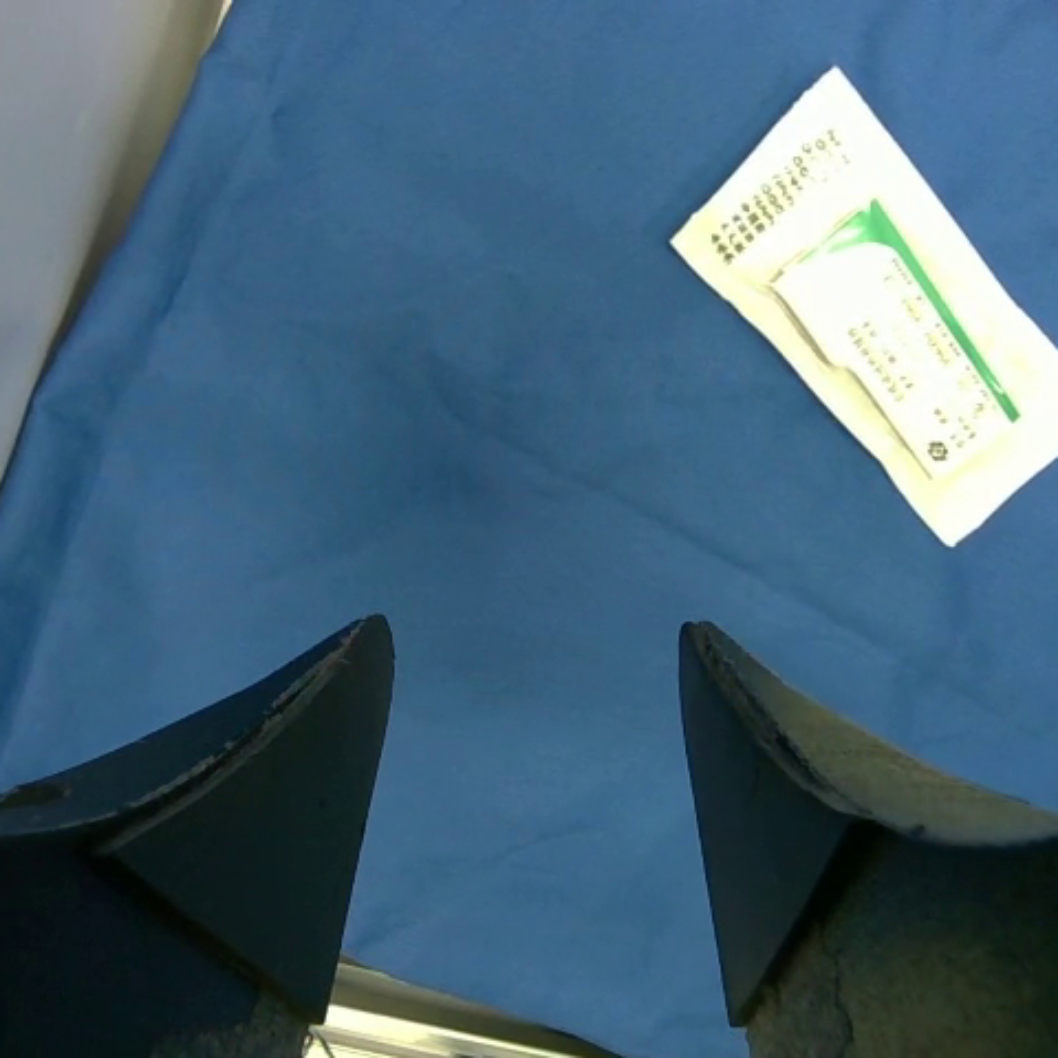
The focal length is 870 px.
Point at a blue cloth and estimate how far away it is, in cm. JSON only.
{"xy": [397, 362], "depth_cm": 23.6}
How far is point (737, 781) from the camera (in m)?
0.10
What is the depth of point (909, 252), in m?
0.24
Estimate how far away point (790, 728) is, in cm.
9.4
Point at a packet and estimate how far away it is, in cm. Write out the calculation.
Pixel: (827, 241)
Endpoints: (806, 381), (969, 243)
Apparent size = sqrt((969 - 806)**2 + (381 - 243)**2) = 214 px
True size ~ 5.8 cm
Distance = focal length * true size / apparent size = 870 * 5.8 / 214 = 23.6 cm
